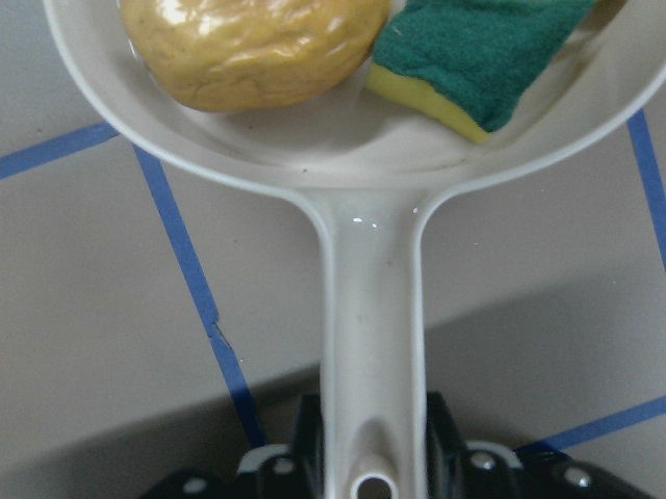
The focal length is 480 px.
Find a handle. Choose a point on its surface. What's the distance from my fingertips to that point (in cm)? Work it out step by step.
Where the fingertips would meet: at (370, 424), depth ≈ 16.0 cm
Handle: at (373, 363), depth ≈ 13.8 cm
Ahead = object depth - fingertip depth = 13.8 - 16.0 = -2.2 cm
Right of the fingertips ≈ -0.1 cm
Down from the fingertips ≈ -2.6 cm
Total distance = sqrt(ahead^2 + right^2 + down^2) = sqrt((-2.2)^2 + (-0.1)^2 + (-2.6)^2) = 3.4 cm
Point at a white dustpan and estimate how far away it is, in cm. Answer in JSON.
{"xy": [368, 166], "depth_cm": 19.0}
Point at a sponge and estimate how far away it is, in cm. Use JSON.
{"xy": [459, 61], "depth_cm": 17.0}
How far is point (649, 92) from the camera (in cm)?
15.3
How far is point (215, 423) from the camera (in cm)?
25.5
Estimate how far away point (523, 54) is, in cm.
16.6
